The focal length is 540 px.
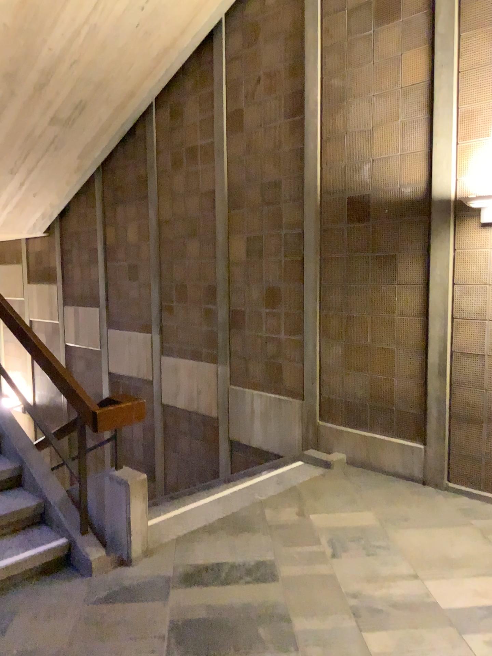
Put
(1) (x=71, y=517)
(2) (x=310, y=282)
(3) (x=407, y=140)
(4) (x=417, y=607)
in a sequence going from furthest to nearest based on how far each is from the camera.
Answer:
(2) (x=310, y=282)
(3) (x=407, y=140)
(1) (x=71, y=517)
(4) (x=417, y=607)

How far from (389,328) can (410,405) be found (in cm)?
64

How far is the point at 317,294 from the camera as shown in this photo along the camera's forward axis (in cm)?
497

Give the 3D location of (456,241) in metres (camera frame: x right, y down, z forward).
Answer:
(1.57, -0.59, 4.05)

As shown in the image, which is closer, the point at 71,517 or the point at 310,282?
the point at 71,517

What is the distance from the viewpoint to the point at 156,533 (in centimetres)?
344

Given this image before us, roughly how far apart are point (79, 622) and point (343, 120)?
161 inches

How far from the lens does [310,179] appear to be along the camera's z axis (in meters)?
4.88

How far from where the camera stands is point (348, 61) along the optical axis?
456 cm

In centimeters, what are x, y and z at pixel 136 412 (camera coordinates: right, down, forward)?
(-64, 54, 319)

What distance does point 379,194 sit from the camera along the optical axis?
446 centimetres

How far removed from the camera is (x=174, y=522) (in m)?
3.58

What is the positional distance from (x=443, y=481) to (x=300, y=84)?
3609mm

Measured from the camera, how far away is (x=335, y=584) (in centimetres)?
293

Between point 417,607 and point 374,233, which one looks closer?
point 417,607

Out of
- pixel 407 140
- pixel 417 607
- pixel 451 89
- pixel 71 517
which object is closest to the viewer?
pixel 417 607

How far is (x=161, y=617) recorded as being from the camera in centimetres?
265

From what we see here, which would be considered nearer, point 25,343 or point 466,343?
point 25,343

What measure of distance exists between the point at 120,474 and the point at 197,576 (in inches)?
28.4

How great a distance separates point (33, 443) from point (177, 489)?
1.82 metres

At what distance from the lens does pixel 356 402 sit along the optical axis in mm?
4762

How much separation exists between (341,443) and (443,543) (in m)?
1.61

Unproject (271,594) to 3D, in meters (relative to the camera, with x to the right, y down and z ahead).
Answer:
(0.14, 1.42, 2.84)
